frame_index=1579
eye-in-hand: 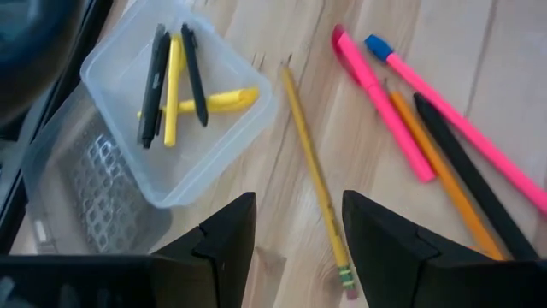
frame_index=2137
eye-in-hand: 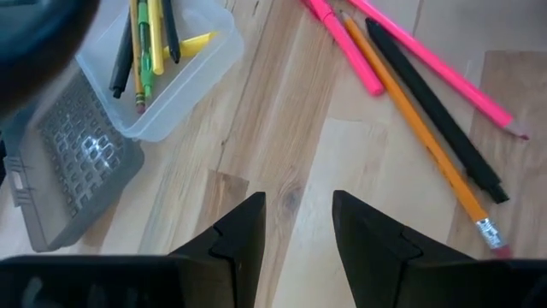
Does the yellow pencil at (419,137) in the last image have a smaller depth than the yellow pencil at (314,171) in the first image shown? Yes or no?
Yes.

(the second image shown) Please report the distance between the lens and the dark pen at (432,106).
16.6 centimeters.

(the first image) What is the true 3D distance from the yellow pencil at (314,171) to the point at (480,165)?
10.3 centimeters.

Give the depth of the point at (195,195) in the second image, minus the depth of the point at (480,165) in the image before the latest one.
6.1 centimeters.

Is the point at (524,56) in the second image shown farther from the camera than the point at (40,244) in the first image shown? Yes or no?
No.

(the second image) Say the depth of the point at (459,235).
14.9 centimeters.

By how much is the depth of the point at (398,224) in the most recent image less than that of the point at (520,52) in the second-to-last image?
9.8 centimeters.

